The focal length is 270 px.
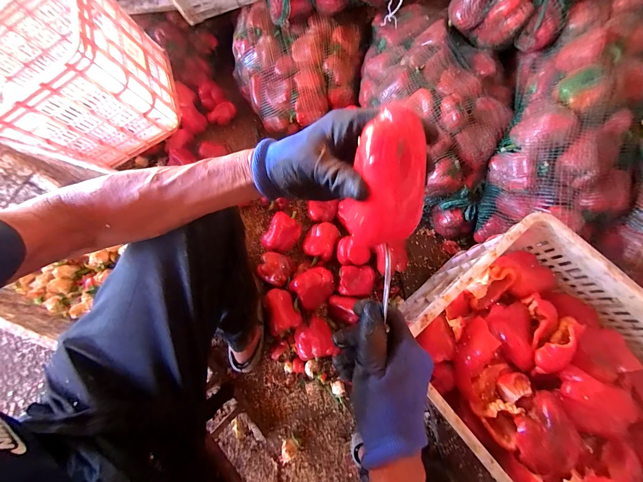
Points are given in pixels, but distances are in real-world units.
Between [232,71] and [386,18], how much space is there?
1.841 feet

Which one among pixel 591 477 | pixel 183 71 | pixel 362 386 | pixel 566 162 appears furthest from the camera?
pixel 183 71

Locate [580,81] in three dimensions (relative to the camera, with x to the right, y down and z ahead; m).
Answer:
(0.557, -0.344, 0.590)

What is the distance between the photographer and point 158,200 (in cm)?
30.7

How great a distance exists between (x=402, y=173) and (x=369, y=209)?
40 mm

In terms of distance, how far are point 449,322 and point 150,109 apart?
91.4 centimetres

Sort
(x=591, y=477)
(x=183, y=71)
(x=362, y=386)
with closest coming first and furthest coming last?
(x=362, y=386), (x=591, y=477), (x=183, y=71)

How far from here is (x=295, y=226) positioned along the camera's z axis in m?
0.807

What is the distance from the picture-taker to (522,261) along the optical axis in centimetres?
53.2

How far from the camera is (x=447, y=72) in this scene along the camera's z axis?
708mm

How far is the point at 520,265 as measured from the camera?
52.5 centimetres

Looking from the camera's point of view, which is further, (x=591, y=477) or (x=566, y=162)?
(x=566, y=162)

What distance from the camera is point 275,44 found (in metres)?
0.906

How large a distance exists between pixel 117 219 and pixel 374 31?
979 mm

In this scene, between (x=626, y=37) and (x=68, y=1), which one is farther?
(x=68, y=1)

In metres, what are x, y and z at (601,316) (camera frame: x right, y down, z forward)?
(0.517, 0.140, 0.507)

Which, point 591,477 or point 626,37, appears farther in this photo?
point 626,37

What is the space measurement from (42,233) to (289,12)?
91.0 centimetres

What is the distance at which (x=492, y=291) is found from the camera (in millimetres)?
506

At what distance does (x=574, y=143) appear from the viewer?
0.578m

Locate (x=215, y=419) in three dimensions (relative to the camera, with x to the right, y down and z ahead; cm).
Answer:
(-26.9, 45.5, 69.7)

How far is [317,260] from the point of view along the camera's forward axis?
31.21 inches

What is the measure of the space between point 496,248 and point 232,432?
0.735 metres
